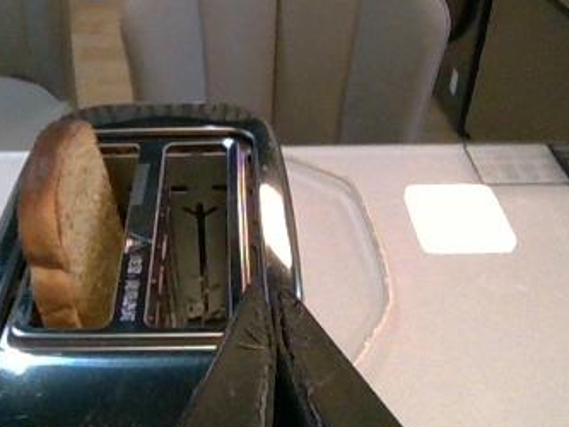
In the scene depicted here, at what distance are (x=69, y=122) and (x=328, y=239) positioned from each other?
335 millimetres

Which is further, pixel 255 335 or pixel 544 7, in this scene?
pixel 544 7

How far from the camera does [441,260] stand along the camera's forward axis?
623 mm

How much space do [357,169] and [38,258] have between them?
47.6cm

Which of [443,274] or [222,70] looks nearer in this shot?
[443,274]

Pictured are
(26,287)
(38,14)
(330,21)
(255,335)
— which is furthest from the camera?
(38,14)

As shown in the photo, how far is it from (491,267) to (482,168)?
0.145 m

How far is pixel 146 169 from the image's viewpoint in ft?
1.273

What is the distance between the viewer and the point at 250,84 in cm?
113.2

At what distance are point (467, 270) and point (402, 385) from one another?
144 millimetres

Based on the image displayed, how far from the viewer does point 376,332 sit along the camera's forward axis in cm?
54.8

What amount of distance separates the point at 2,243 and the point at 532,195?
21.28 inches

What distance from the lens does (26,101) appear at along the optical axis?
1.319 m

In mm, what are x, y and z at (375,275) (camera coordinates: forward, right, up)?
(604, 76, -53)

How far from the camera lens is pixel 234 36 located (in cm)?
108.2

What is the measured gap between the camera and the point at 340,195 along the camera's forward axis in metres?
0.690

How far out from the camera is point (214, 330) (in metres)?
0.292

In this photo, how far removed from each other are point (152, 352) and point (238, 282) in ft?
0.178

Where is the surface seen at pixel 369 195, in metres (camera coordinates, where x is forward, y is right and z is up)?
(0.693, 0.084, 0.019)

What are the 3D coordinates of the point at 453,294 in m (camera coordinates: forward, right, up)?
(0.593, 0.140, -0.066)

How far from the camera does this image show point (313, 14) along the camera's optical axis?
42.42 inches

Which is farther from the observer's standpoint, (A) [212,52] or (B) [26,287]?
(A) [212,52]

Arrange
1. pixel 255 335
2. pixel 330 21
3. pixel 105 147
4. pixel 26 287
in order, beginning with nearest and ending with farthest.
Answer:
pixel 255 335, pixel 26 287, pixel 105 147, pixel 330 21
